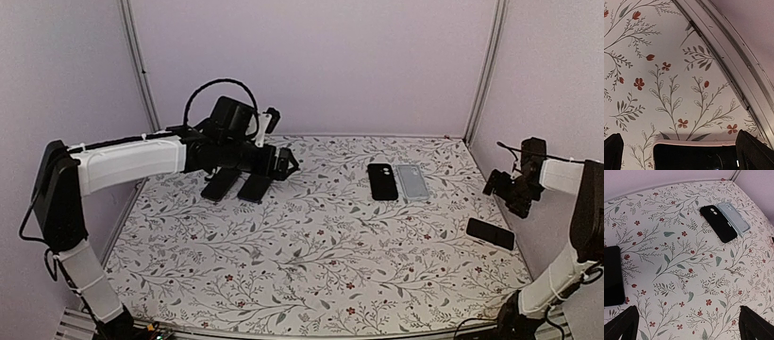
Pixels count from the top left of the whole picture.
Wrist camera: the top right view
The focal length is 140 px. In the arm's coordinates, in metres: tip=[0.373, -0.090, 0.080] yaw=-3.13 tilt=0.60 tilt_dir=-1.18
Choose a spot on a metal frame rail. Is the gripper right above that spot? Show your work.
Metal frame rail: at (729, 68)
Where the gripper would land: (693, 119)
Offset right in the image ≈ 0.046 m
Offset up in the image ≈ 0.061 m
Image right, in the arm's axes = (cos(yaw), sin(yaw)) = (cos(-3.13), sin(-3.13)) = (-1.000, -0.012)
Image up, in the arm's axes = (-sin(yaw), cos(yaw)) = (0.012, -1.000)
Move = offset right * image right + offset up * image up = 0.046 * (-1.000, -0.012) + 0.061 * (0.012, -1.000) = (-0.045, -0.062) m
New position = tip + move = (0.373, -0.090) + (-0.045, -0.062) = (0.328, -0.152) m
Length of the move = sqrt((-0.045)^2 + (-0.062)^2) = 0.077 m
Lined up (within 0.02 m)? 0.077 >= 0.02, so no
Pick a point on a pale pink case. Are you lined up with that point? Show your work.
Pale pink case: at (695, 157)
Where the gripper would land: (693, 119)
Offset right in the image ≈ 0.003 m
Offset up in the image ≈ -0.046 m
Image right, in the arm's axes = (cos(yaw), sin(yaw)) = (cos(-3.13), sin(-3.13)) = (-1.000, -0.012)
Image up, in the arm's axes = (-sin(yaw), cos(yaw)) = (0.012, -1.000)
Move = offset right * image right + offset up * image up = 0.003 * (-1.000, -0.012) + (-0.046) * (0.012, -1.000) = (-0.004, 0.046) m
New position = tip + move = (0.373, -0.090) + (-0.004, 0.046) = (0.369, -0.044) m
Length of the move = sqrt((-0.004)^2 + 0.046^2) = 0.046 m
Lined up (within 0.02 m)? 0.046 >= 0.02, so no
